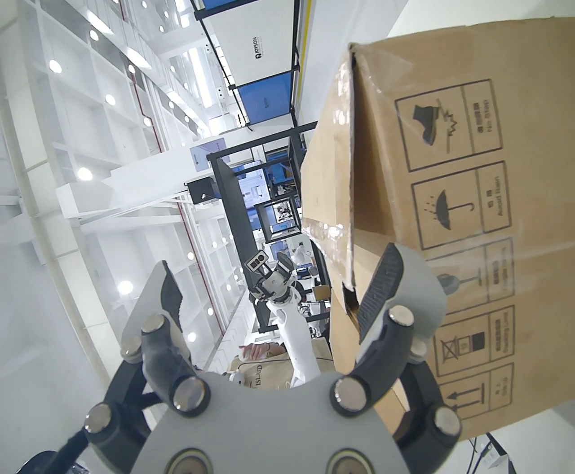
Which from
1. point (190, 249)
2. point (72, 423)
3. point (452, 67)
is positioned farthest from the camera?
point (190, 249)

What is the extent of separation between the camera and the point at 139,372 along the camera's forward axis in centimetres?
7.5

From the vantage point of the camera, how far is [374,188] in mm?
111

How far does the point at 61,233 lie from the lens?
8.715 feet

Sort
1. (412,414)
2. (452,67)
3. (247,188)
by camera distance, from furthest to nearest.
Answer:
(247,188) → (452,67) → (412,414)

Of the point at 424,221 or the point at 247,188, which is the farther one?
the point at 247,188

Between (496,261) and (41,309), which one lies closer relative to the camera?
(496,261)

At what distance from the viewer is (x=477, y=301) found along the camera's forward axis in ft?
0.356

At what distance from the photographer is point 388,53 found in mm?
91

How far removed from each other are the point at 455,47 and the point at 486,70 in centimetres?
1.8

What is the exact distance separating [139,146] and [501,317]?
18.331 feet

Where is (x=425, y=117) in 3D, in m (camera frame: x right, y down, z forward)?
(0.067, -0.057, 0.094)

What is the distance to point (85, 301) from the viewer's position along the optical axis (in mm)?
2723

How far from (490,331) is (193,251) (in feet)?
18.372

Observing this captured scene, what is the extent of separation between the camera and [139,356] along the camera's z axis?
0.076 metres

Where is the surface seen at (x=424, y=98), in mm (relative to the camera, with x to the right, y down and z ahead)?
(66, -65, 92)

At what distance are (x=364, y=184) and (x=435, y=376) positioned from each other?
115 millimetres

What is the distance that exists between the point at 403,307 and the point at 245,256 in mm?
934

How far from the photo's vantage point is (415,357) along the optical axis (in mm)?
72

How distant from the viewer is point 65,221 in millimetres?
2655

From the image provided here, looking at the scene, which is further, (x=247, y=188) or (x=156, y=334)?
(x=247, y=188)

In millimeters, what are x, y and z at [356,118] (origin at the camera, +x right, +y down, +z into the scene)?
(40, -63, 108)

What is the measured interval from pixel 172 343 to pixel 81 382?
12.227ft
